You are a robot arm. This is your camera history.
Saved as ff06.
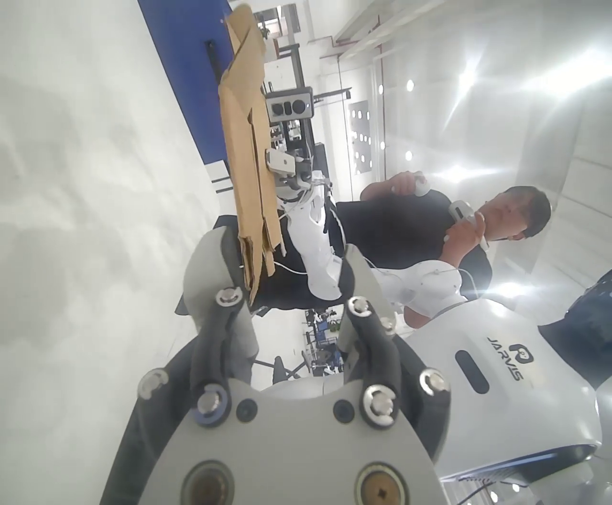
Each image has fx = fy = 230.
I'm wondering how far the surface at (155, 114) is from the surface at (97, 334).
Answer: That's roughly 0.392 meters.
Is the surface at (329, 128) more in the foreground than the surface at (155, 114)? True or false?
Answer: False
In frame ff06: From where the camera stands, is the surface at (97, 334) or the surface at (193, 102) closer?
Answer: That would be the surface at (97, 334).
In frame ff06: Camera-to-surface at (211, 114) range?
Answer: 0.589 meters.
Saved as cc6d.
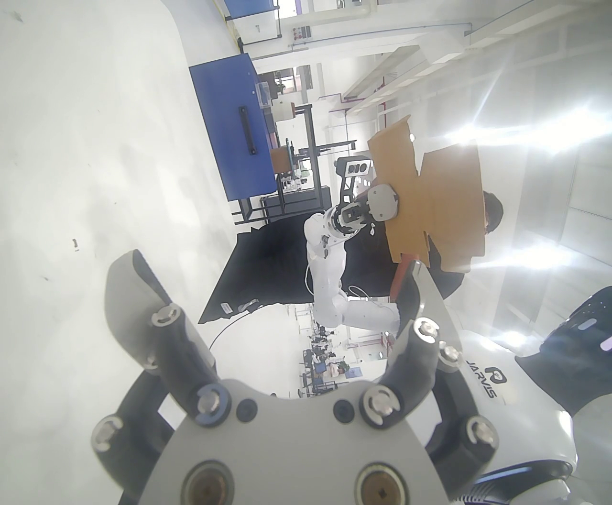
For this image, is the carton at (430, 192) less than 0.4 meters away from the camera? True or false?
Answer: True
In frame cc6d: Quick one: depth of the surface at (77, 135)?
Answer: 0.220 meters.
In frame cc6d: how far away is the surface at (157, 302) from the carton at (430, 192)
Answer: Just about 0.332 meters.
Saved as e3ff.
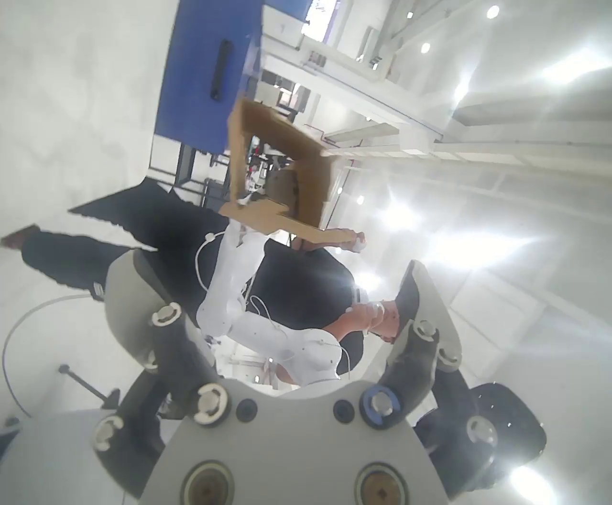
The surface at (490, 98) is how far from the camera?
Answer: It's roughly 4.413 meters from the lens.
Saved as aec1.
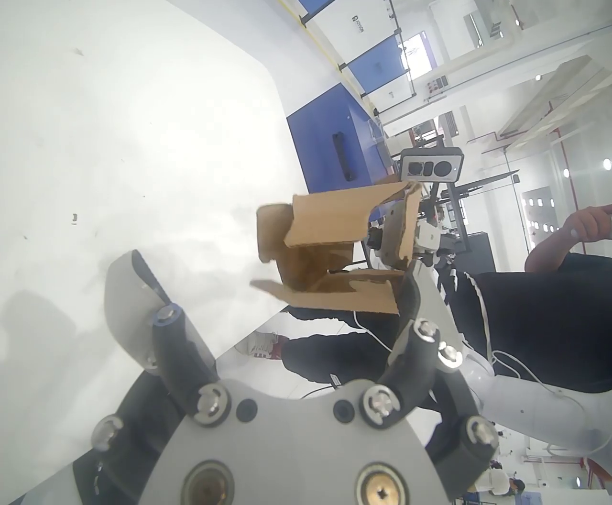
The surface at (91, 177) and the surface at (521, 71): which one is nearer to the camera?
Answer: The surface at (91, 177) is closer.
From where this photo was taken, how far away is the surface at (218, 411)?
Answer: About 0.055 meters.
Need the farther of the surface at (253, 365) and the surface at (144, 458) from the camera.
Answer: The surface at (253, 365) is farther.
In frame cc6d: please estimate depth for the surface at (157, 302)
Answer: The camera is 0.079 meters from the surface at (157, 302).
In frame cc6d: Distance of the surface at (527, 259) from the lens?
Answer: Looks like 4.176 meters.
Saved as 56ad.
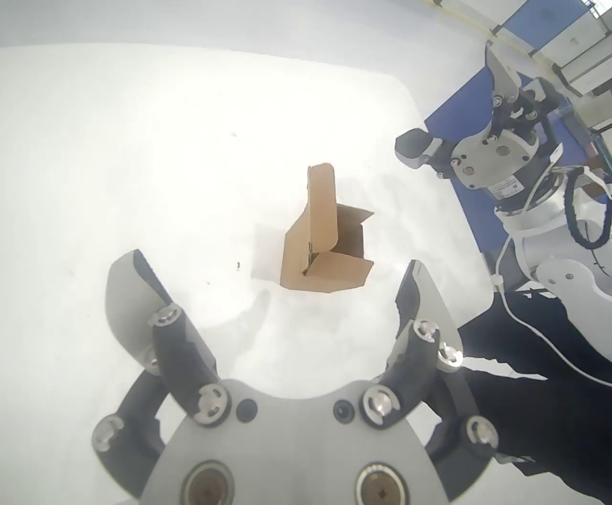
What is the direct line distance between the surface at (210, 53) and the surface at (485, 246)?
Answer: About 0.714 meters apart.
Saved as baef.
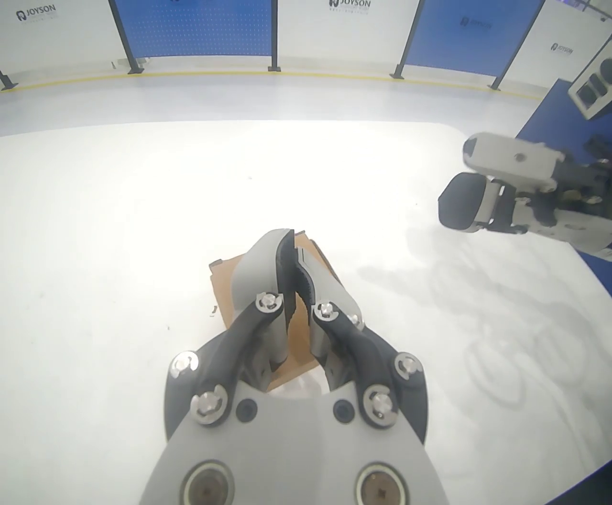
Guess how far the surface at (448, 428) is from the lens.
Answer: 0.181 meters from the camera.
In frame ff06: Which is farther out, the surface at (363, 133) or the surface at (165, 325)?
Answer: The surface at (363, 133) is the more distant one.
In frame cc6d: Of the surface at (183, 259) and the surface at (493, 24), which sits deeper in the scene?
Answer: I think the surface at (493, 24).
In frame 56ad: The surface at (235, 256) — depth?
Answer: I'd say 0.308 meters.
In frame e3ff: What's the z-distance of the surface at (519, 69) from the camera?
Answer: I'd say 3.585 meters.
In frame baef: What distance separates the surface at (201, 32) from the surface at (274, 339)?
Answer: About 3.294 meters, straight-line.
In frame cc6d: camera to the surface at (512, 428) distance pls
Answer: Maybe 0.317 meters.
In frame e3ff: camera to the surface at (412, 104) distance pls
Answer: Roughly 5.435 meters from the viewpoint.
